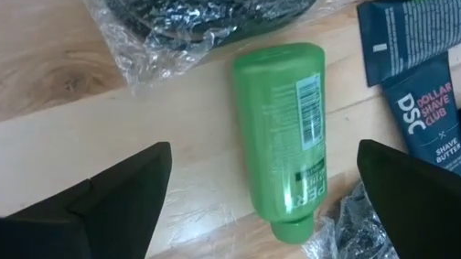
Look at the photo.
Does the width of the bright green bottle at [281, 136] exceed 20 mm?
Yes
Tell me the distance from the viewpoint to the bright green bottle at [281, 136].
4.7 in
